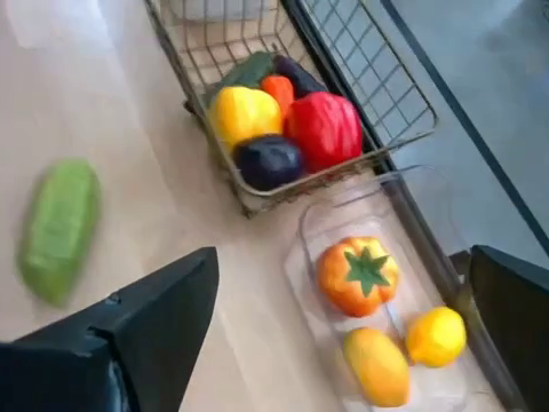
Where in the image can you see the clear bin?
(381, 292)

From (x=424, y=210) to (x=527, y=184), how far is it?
4.590ft

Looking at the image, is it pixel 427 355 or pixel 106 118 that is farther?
pixel 106 118

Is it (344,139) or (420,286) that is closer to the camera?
(344,139)

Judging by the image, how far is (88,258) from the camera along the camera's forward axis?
1.173 feet

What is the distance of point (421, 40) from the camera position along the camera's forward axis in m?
1.736

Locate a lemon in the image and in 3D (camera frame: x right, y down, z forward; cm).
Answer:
[436,338], at (15.9, 13.0, 35.1)

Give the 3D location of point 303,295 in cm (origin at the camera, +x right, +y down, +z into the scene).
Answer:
(3.1, 9.4, 38.8)

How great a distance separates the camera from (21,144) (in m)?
0.384

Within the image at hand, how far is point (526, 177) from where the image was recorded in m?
1.520

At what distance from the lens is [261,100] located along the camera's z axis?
38.1cm

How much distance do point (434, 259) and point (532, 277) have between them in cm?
37.7

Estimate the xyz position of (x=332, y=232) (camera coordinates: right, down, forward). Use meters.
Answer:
(0.067, 0.031, 0.422)

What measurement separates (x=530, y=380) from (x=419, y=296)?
1.184ft

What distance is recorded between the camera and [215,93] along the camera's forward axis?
431 mm

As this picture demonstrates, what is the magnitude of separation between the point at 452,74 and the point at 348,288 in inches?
66.56

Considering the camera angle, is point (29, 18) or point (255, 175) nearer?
point (255, 175)

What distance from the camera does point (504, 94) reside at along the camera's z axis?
1.701 m

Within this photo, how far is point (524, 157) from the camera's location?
1562mm
